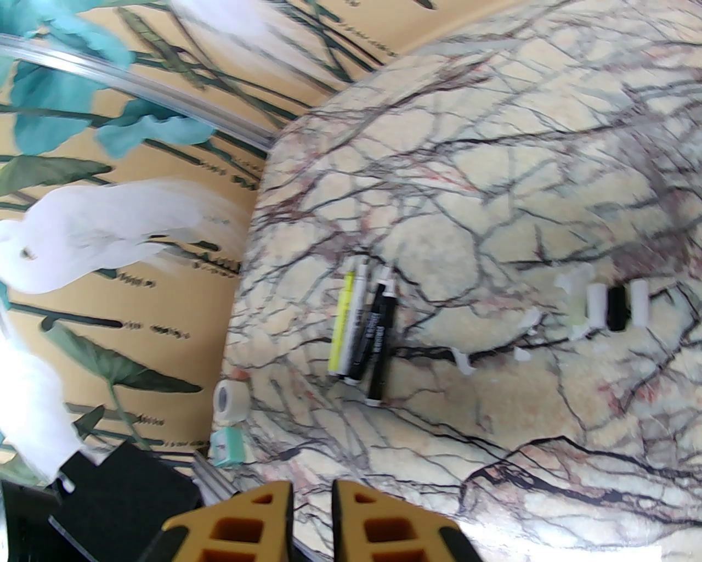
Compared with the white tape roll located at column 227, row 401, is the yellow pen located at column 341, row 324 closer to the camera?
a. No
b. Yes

b. Yes

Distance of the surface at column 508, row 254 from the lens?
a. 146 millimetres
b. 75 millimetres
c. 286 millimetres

c. 286 millimetres

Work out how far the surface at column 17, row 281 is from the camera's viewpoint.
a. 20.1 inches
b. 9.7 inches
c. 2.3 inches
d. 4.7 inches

a. 20.1 inches

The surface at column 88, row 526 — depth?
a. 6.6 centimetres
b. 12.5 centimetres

a. 6.6 centimetres

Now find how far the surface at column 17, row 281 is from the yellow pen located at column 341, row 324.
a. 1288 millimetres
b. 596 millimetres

b. 596 millimetres

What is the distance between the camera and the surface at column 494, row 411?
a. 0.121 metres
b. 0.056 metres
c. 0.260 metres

c. 0.260 metres

